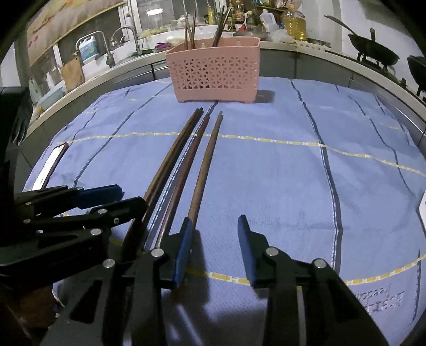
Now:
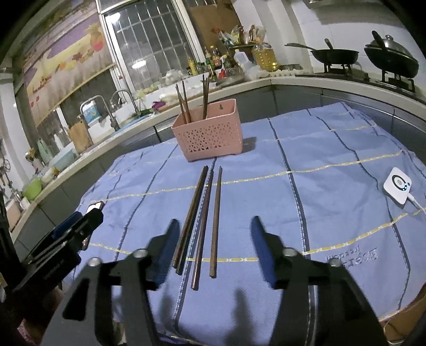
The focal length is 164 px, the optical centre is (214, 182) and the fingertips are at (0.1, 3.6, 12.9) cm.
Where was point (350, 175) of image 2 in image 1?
[391, 180]
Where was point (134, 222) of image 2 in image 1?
[88, 174]
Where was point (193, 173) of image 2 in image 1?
[181, 116]
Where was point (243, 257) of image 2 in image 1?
[234, 276]
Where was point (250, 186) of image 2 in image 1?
[263, 151]
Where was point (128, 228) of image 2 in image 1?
[78, 182]
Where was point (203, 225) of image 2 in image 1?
[175, 197]
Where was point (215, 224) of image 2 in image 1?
[195, 202]
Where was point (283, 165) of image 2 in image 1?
[313, 133]
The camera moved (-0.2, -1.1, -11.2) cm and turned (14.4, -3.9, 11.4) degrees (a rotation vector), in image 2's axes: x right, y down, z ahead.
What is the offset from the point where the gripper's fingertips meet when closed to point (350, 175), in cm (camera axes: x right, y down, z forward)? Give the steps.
Match in image 1: (391, 180)
Lens distortion: too large to triangulate
Depth ≈ 21.6 cm
Right of the camera ≈ 24.3 cm
Down from the camera ≈ -1.1 cm
From the fingertips = (right, down, depth) − fingertips = (24.3, -1.1, 21.6) − (0.1, 3.6, 12.9) = (24.2, -4.7, 8.7) cm
Between the fingers? no
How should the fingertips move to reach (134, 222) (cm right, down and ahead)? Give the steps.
Match in image 1: (88, 174)
Lens distortion: too large to triangulate
Depth ≈ 30.1 cm
Right of the camera ≈ -16.4 cm
Down from the camera ≈ 8.2 cm
From the fingertips = (right, down, depth) − fingertips = (-16.4, 8.2, 30.1) − (0.1, 3.6, 12.9) = (-16.5, 4.6, 17.2) cm
Between the fingers? no
